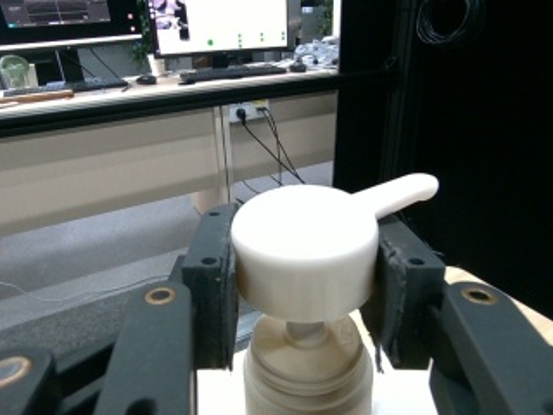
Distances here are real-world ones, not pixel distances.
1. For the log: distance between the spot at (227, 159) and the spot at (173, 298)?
about 60.2 inches
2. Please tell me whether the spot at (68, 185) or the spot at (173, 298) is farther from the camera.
the spot at (68, 185)
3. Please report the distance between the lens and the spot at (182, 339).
about 2.4 inches
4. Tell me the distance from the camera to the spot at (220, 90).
about 37.2 inches
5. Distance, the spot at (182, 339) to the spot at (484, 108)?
about 46.2 inches
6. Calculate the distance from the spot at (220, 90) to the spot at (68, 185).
about 30.3 inches
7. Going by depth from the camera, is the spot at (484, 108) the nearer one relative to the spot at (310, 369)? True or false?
false
